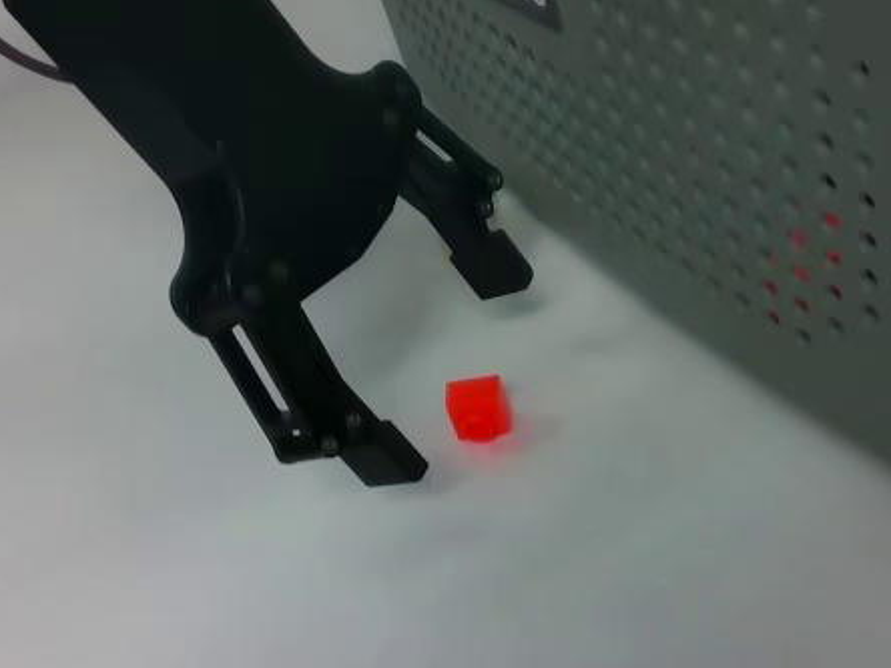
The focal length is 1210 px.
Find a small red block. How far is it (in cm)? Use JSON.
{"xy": [480, 406], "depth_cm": 34.3}
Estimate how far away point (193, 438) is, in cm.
38.5
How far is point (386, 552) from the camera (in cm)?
33.3
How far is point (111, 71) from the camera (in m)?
0.259
